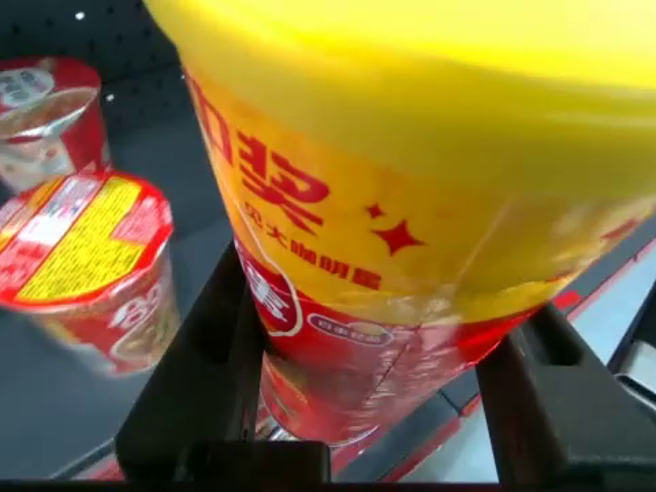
3D distance between the surface at (99, 264) and the surface at (47, 310)	0.029m
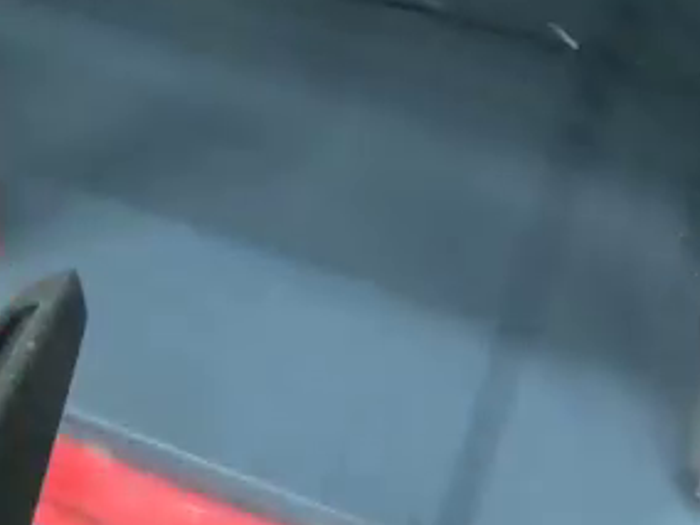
3D distance between the surface at (6, 57) and the surface at (605, 149)	0.342m
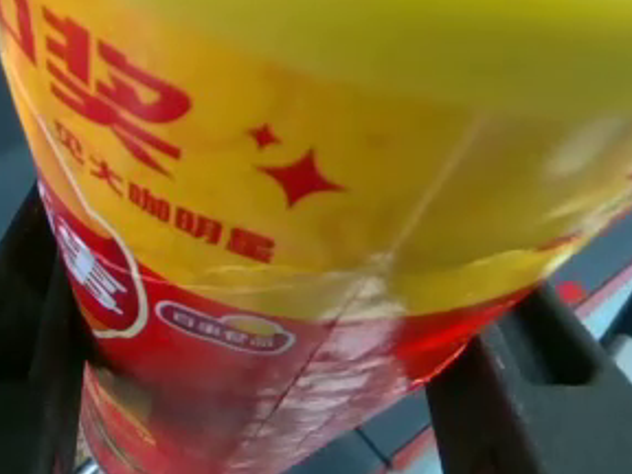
3D distance between the surface at (123, 299) and the surface at (231, 66)	0.037m
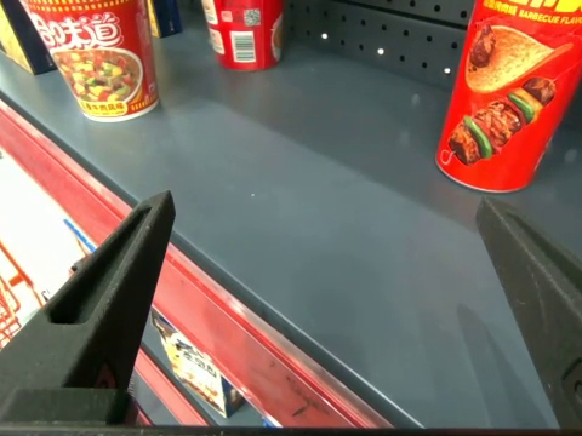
3D distance between the surface at (186, 29) and the surface at (239, 199)	0.300m
